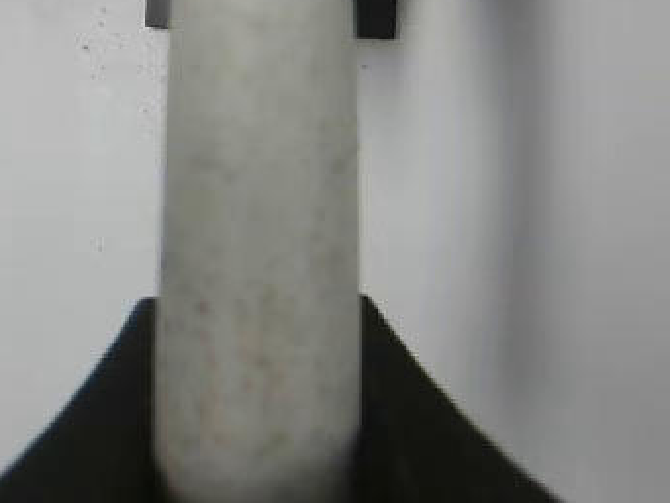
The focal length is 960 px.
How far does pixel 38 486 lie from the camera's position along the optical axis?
78 mm

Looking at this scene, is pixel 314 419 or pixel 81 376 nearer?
pixel 314 419

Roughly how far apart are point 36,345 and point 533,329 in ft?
0.522

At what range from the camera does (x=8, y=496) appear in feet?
0.252

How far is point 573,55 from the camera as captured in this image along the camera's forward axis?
297 mm

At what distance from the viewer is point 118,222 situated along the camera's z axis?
1.004 ft

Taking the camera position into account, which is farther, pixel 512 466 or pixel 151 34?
pixel 151 34

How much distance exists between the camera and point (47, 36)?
0.299 m

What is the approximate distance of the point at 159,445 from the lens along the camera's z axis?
8.7cm

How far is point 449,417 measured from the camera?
91 mm

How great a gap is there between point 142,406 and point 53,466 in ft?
0.038

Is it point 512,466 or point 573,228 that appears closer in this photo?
point 512,466

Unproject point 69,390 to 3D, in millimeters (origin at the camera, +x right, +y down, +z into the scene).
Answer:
(-86, 45, 313)

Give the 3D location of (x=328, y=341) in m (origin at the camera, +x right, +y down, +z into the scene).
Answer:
(-0.001, 0.008, 0.082)

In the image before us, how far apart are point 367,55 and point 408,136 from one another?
2.8 cm

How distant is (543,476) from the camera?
315 mm

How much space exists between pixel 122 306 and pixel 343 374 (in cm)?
23.5
